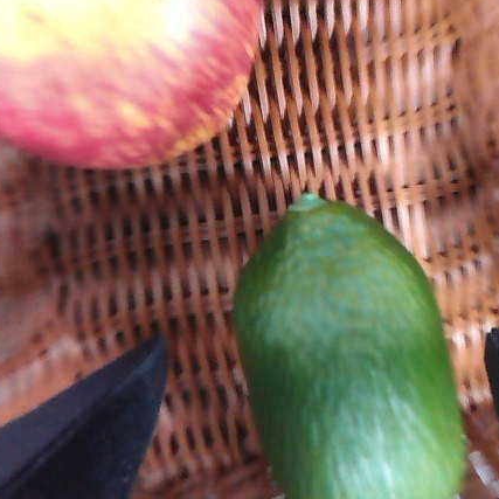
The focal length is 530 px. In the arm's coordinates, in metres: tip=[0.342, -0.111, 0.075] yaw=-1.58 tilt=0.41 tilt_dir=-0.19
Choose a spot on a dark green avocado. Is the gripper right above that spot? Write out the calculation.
Dark green avocado: pixel (350, 359)
Where the gripper would land: (333, 346)
Gap right in the image ≈ 0.003 m
Gap up in the image ≈ -0.001 m
Image right, in the arm's axes = (cos(yaw), sin(yaw)) = (cos(-1.58), sin(-1.58)) = (-0.009, -1.000)
Image up, in the arm's axes = (-sin(yaw), cos(yaw)) = (1.000, -0.009)
Move = gap right × image right + gap up × image up = 0.003 × (-0.009, -1.000) + (-0.001) × (1.000, -0.009) = (-0.001, -0.003) m
Goal = tip + move = (0.342, -0.111) + (-0.001, -0.003) = (0.341, -0.114) m
Length of the move = √((-0.001)² + (-0.003)²) = 0.003 m
Lined up (within 0.02 m)? 0.003 < 0.02, so yes
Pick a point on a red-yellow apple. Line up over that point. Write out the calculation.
Red-yellow apple: pixel (98, 43)
Where the gripper would land: (333, 346)
Gap right in the image ≈ -0.044 m
Gap up in the image ≈ 0.061 m
Image right, in the arm's axes = (cos(yaw), sin(yaw)) = (cos(-1.58), sin(-1.58)) = (-0.009, -1.000)
Image up, in the arm's axes = (-sin(yaw), cos(yaw)) = (1.000, -0.009)
Move = gap right × image right + gap up × image up = -0.044 × (-0.009, -1.000) + 0.061 × (1.000, -0.009) = (0.061, 0.043) m
Goal = tip + move = (0.342, -0.111) + (0.061, 0.043) = (0.403, -0.068) m
Length of the move = √(0.061² + 0.043²) = 0.075 m
Already lined up (within 0.02 m)? 0.075 ≥ 0.02, so no
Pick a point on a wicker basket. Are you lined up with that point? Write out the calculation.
Wicker basket: pixel (437, 137)
Where the gripper would land: (333, 346)
Gap right in the image ≈ 0.037 m
Gap up in the image ≈ 0.057 m
Image right, in the arm's axes = (cos(yaw), sin(yaw)) = (cos(-1.58), sin(-1.58)) = (-0.009, -1.000)
Image up, in the arm's axes = (-sin(yaw), cos(yaw)) = (1.000, -0.009)
Move = gap right × image right + gap up × image up = 0.037 × (-0.009, -1.000) + 0.057 × (1.000, -0.009) = (0.057, -0.038) m
Goal = tip + move = (0.342, -0.111) + (0.057, -0.038) = (0.399, -0.149) m
Length of the move = √(0.057² + (-0.038)²) = 0.069 m
Lined up (within 0.02 m)? 0.069 ≥ 0.02, so no
